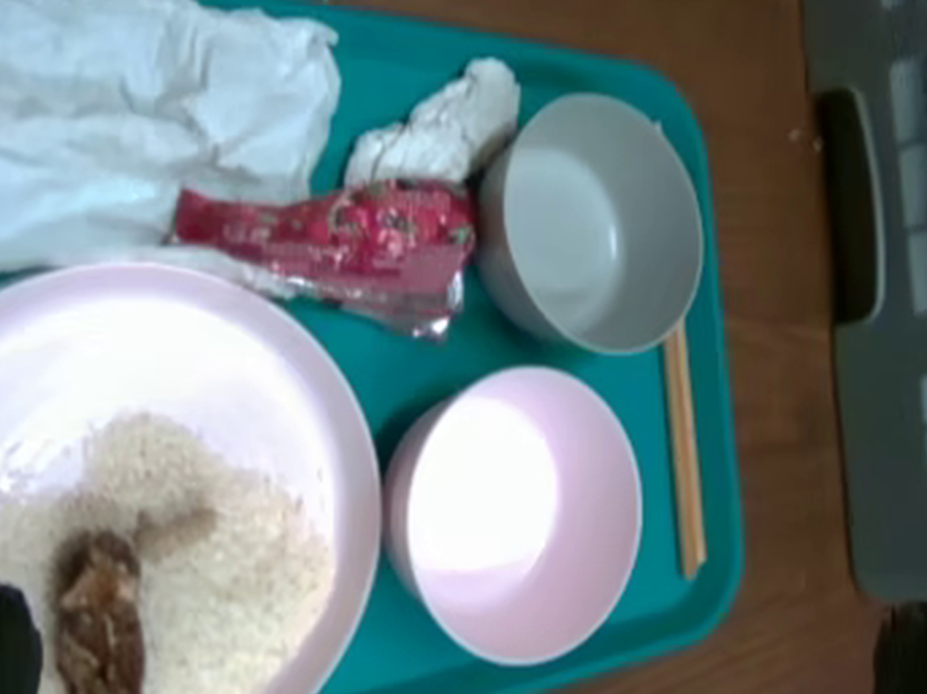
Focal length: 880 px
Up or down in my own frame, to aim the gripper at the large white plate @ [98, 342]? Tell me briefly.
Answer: Shift down.
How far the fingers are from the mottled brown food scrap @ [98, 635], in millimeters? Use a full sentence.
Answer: The Euclidean distance from the gripper fingertips to the mottled brown food scrap @ [98, 635] is 240 mm.
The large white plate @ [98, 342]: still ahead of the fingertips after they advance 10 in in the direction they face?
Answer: no
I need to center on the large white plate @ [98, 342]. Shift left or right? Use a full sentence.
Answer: Compared with the jaws, the large white plate @ [98, 342] is off to the left.
